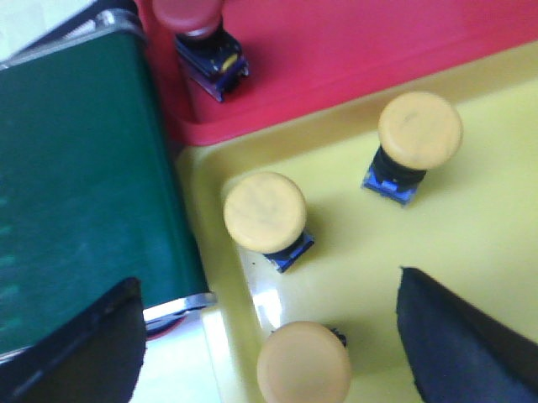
**Question:** To put a marker next to the yellow button at (421, 128) on the side farthest from the red button at (197, 17), should it go on the right or left of the yellow button at (421, 128) in the photo?
**Answer:** right

**Question:** If the robot clears objects from left to right in the image, which does it pick first, the red button at (197, 17) or the yellow button at (421, 128)?
**Answer:** the red button

